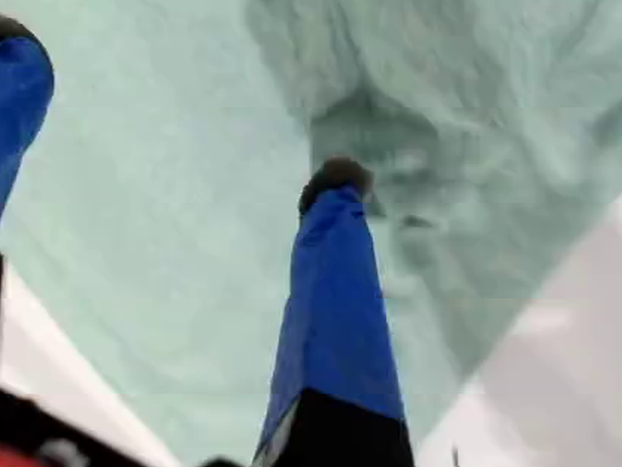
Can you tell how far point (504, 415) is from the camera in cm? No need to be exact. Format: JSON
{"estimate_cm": 26}
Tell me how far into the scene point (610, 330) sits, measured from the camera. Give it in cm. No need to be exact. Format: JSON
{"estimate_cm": 23}
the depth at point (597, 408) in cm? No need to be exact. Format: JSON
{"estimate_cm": 24}
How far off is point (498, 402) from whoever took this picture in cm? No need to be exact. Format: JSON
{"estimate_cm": 26}
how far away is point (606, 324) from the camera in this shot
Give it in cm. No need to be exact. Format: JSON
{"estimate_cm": 23}
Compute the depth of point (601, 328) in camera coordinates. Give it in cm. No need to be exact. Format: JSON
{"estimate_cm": 23}
